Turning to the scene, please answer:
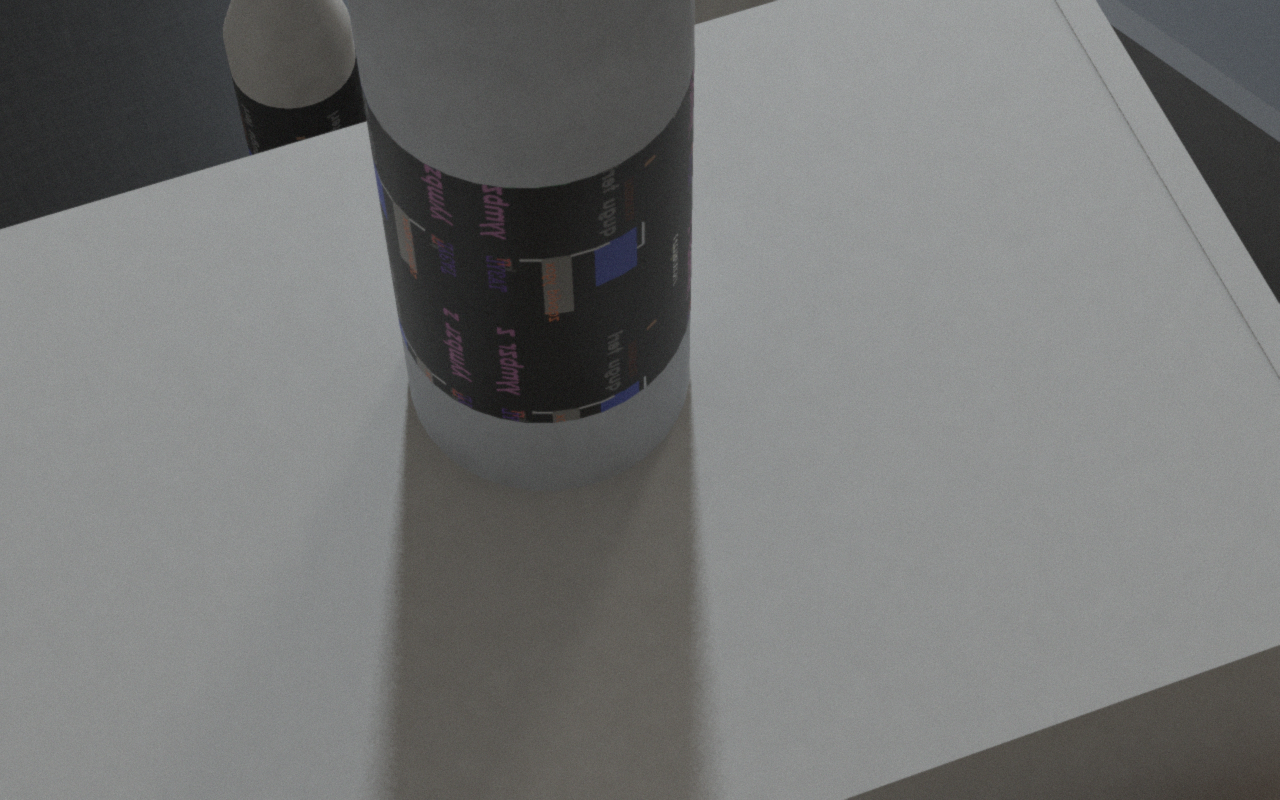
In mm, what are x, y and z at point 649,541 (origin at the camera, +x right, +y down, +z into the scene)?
(3, 43, 773)

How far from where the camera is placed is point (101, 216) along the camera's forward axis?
838 mm

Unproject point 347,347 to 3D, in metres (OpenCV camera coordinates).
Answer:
(-0.092, -0.017, 0.811)

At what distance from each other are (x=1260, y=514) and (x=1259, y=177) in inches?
16.24

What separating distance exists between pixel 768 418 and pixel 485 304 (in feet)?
0.428

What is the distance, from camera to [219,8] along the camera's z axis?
1395mm

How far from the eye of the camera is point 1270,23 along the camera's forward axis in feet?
4.524

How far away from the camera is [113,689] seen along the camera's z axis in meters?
0.749

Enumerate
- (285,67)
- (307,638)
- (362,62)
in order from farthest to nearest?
(285,67), (307,638), (362,62)

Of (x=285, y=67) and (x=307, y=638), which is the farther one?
(x=285, y=67)

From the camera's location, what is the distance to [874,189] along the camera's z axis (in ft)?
2.759

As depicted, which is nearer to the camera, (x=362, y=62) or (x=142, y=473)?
(x=362, y=62)

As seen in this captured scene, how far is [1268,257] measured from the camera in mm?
1189

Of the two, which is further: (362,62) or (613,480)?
(613,480)

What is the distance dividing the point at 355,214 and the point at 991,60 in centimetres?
22.0

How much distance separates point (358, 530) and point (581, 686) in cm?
8.5

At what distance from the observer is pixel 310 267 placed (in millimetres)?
827

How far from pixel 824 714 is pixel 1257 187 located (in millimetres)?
511

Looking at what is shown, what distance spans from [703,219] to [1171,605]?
196mm

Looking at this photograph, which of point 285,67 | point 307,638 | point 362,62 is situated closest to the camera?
point 362,62

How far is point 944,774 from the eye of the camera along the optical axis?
2.434ft

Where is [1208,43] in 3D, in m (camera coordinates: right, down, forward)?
(0.303, -0.190, 1.372)

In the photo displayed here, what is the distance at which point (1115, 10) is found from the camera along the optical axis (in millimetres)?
1169
